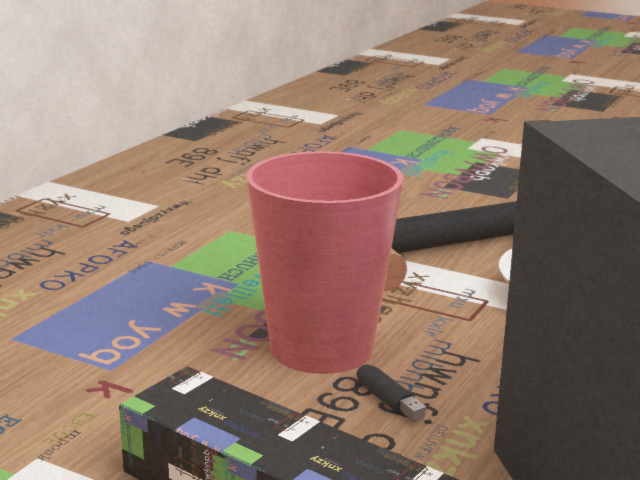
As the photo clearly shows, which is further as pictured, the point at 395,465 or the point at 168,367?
the point at 168,367

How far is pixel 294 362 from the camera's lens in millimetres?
586

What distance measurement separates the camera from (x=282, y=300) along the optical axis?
1.870 ft

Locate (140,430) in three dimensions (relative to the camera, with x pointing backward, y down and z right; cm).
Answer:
(-47.6, 8.7, -8.2)

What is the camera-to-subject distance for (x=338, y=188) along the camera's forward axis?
24.13 inches

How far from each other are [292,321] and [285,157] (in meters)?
0.097

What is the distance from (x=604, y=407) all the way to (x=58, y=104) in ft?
1.975

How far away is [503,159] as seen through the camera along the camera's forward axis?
95.0cm

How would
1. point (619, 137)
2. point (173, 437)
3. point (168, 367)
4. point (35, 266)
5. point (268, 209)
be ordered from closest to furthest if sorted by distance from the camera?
point (619, 137), point (173, 437), point (268, 209), point (168, 367), point (35, 266)

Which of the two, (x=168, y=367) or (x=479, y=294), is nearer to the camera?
(x=168, y=367)

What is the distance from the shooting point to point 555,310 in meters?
0.433

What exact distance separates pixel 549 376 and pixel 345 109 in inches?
27.15

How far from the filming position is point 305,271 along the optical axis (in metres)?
0.553

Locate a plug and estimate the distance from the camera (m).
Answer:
[390,392], 0.547 m

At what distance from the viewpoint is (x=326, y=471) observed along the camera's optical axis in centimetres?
43.3

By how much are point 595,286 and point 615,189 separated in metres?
0.042

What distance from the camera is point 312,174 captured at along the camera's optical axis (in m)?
0.611

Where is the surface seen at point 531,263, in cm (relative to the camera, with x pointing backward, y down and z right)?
(-45.5, 1.0, 9.3)
